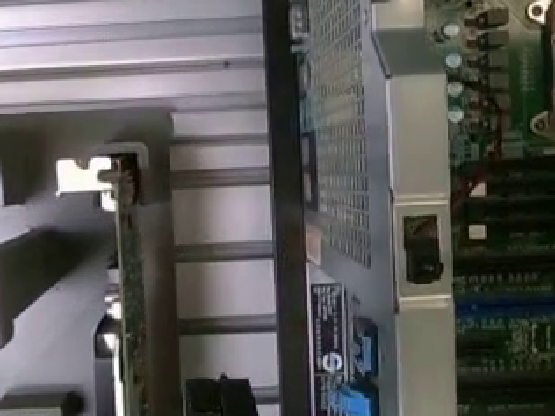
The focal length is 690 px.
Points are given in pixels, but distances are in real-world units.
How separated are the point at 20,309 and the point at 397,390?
13.4 cm

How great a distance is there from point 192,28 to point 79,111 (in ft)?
0.24

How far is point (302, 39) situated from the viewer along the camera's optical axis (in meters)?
0.34

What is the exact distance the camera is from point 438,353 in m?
0.21

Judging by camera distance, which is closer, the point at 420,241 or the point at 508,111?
the point at 420,241

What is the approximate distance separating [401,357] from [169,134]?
195mm

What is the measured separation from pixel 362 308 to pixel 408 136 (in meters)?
0.07

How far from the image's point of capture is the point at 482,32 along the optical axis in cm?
36.1

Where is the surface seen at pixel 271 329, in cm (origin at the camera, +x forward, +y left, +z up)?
(37.2, 0.4, -6.4)

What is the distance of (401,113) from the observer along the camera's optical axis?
204 mm

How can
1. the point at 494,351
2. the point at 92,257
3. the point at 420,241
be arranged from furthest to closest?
the point at 494,351 → the point at 92,257 → the point at 420,241

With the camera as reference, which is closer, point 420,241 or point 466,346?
point 420,241

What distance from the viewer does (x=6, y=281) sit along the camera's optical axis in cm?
22.1

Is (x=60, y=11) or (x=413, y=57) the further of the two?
(x=60, y=11)

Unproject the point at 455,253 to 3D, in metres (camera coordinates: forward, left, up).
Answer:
(0.366, -0.088, -0.023)

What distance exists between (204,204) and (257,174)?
0.03m

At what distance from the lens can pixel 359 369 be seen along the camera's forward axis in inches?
9.49

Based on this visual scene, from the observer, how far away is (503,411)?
1.216 feet

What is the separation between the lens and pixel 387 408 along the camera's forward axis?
0.22m

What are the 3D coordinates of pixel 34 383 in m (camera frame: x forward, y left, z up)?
(0.347, 0.127, -0.092)

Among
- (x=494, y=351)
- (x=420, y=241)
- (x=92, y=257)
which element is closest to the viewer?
(x=420, y=241)

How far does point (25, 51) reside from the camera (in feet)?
1.15

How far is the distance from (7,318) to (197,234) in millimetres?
155
